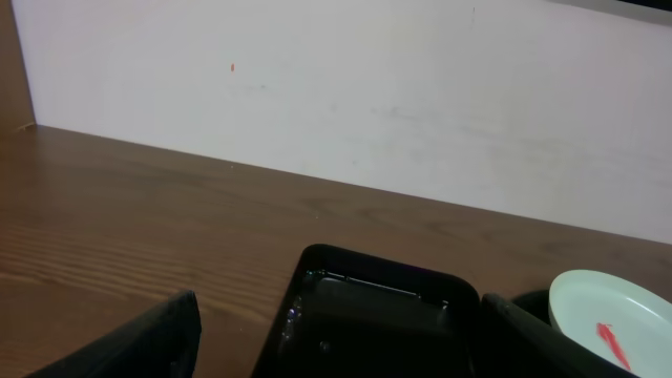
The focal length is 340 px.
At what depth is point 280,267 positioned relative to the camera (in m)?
0.390

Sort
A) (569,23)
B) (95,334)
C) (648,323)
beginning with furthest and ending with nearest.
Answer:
(569,23) → (648,323) → (95,334)

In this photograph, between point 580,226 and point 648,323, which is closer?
point 648,323

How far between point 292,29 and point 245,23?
70mm

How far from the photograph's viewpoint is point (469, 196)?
1.944ft

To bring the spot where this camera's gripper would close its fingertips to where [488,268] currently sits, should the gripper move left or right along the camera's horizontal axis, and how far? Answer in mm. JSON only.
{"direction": "right", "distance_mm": 206}

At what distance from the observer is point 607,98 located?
1.659 ft

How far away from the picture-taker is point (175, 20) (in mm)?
497

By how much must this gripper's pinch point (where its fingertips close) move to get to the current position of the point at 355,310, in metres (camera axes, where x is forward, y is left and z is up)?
(0.245, -0.019, -0.088)

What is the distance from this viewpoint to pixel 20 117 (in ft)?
1.848

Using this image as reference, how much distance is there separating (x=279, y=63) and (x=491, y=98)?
32.6 centimetres

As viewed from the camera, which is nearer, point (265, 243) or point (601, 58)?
point (265, 243)

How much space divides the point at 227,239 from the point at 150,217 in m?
0.103

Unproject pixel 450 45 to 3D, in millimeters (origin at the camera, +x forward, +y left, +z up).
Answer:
(489, -164, 206)

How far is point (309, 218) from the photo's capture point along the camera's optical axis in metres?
0.495

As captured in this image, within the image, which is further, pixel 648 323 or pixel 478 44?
pixel 478 44

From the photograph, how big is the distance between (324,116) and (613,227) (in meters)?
0.546

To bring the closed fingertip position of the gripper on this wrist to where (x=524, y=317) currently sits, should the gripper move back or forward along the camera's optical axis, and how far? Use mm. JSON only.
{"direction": "back", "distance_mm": 19}

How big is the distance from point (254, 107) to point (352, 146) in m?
0.169

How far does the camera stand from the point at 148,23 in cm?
50.1

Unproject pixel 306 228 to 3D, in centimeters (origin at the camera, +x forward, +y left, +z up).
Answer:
(47.1, 4.3, -5.5)

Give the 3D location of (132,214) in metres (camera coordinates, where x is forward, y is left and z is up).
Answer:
(0.424, 0.256, -0.032)

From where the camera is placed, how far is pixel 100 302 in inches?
11.92

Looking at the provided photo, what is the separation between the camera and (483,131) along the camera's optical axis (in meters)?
0.540

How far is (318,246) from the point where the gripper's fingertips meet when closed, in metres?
0.269

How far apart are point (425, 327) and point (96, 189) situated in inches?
17.80

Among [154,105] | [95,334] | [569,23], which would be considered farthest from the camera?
[154,105]
